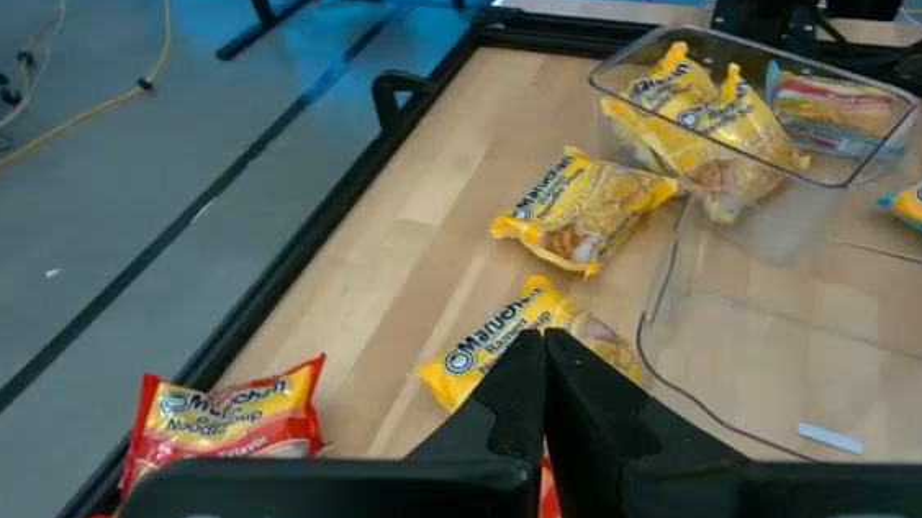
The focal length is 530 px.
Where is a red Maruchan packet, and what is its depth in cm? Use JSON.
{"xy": [249, 420], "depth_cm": 34.7}
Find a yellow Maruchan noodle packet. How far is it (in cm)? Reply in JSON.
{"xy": [570, 220], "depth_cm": 46.1}
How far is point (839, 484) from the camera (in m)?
0.035
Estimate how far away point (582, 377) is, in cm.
8.1
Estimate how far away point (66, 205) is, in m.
2.087
